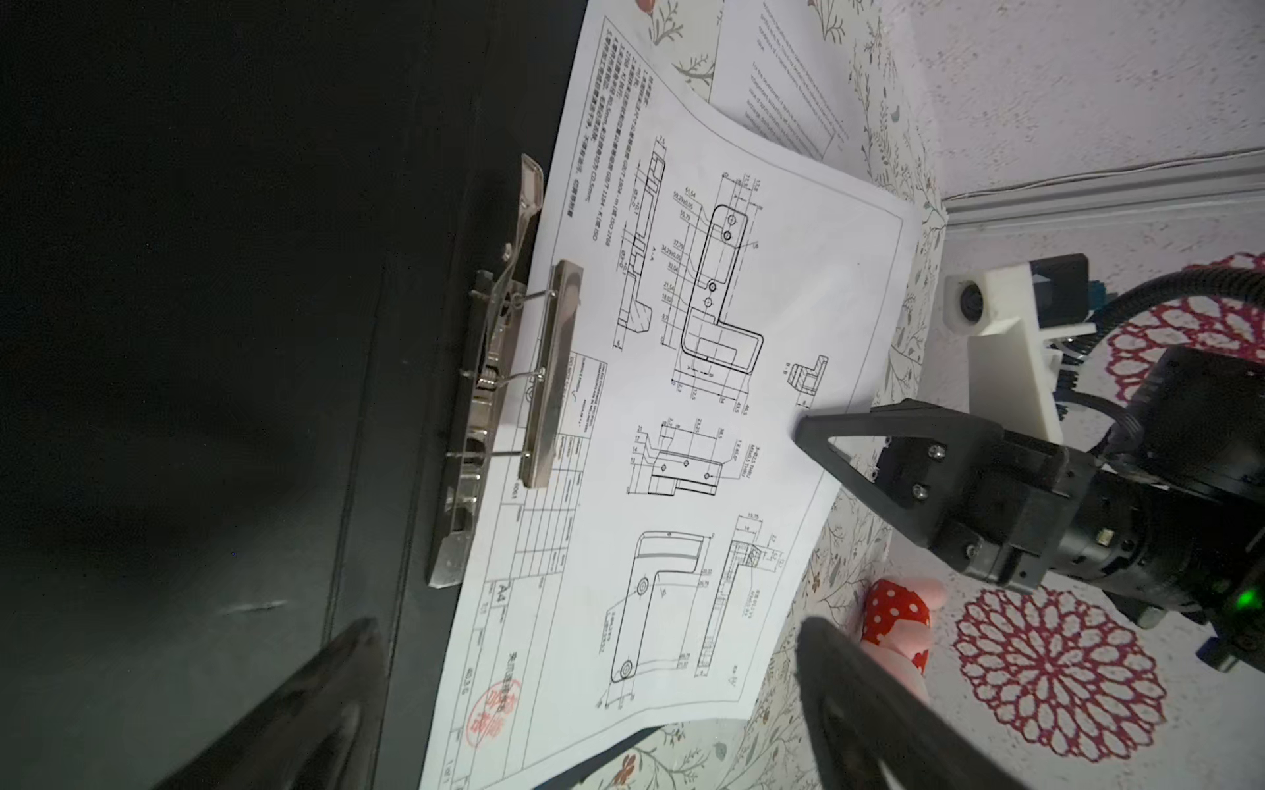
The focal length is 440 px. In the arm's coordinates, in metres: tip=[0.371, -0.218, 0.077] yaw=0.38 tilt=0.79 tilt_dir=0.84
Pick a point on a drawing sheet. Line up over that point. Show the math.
Drawing sheet: pixel (744, 256)
Spot straight below the gripper: (448, 534)
Offset right in the image ≈ 0.160 m
Offset up in the image ≈ 0.096 m
Image right, in the arm's axes = (cos(yaw), sin(yaw)) = (cos(0.38), sin(0.38)) = (0.929, 0.371)
Image up, in the arm's axes = (-sin(yaw), cos(yaw)) = (-0.371, 0.929)
Move = offset right * image right + offset up * image up = 0.160 * (0.929, 0.371) + 0.096 * (-0.371, 0.929) = (0.113, 0.149) m
New position = tip + move = (0.371, -0.218) + (0.113, 0.149) = (0.484, -0.069) m
Distance to move = sqrt(0.113^2 + 0.149^2) = 0.187 m
Lined up before the move (within 0.02 m)? 0.187 >= 0.02, so no
